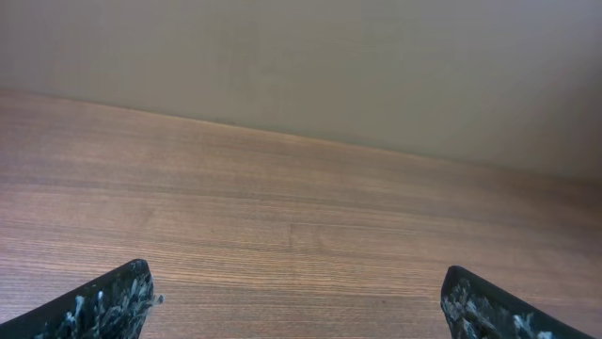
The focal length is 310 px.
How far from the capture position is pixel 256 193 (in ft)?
1.410

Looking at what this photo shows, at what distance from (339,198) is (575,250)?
0.398m

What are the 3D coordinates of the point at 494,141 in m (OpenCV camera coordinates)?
(0.461, -0.068, 0.726)

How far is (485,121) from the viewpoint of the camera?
0.693 m

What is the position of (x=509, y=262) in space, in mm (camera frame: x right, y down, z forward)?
(290, 129, 422)

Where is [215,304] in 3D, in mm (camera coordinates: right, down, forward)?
(-76, 119, 270)

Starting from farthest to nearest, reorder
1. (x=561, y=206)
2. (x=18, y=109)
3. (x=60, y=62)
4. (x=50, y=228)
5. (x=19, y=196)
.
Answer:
(x=561, y=206) > (x=60, y=62) > (x=18, y=109) > (x=19, y=196) > (x=50, y=228)

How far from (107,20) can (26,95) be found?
0.199 meters

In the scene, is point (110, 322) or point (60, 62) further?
point (60, 62)

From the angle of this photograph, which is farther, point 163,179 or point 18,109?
point 18,109

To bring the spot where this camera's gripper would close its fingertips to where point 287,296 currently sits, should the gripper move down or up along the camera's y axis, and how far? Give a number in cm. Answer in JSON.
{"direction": "down", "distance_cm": 8.8}

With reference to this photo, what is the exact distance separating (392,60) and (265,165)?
328 mm

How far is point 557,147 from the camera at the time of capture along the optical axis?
0.758m

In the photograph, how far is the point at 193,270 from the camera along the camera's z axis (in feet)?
0.970

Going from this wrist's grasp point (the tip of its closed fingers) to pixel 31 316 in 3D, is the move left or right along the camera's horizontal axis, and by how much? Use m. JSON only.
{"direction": "left", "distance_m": 0.052}

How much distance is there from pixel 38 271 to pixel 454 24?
2.312ft

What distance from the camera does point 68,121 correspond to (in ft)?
1.588

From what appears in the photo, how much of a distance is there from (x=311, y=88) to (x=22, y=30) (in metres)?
0.495

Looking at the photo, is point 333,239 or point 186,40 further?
point 186,40

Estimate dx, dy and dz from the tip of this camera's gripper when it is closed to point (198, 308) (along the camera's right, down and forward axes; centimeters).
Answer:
(-8.9, 8.6, 16.8)

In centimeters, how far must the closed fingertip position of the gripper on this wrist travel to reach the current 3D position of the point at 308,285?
23.1

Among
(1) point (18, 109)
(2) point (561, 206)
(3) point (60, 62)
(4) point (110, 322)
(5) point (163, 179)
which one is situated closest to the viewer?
(4) point (110, 322)

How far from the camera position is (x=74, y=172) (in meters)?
0.380

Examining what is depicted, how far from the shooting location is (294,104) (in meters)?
0.619

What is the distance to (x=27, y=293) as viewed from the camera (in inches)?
9.53

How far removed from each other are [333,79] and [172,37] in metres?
0.301

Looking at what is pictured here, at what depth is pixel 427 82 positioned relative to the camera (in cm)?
62.8
